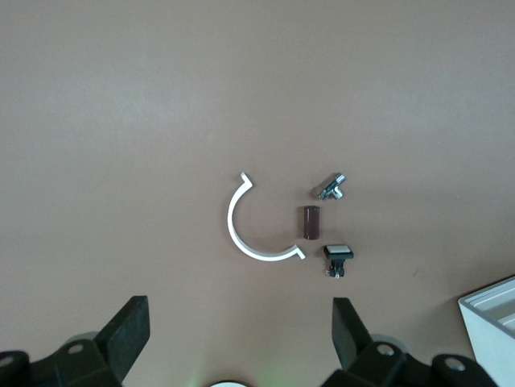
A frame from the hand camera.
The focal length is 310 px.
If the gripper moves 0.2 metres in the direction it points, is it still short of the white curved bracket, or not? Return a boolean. true
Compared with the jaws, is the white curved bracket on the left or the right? right
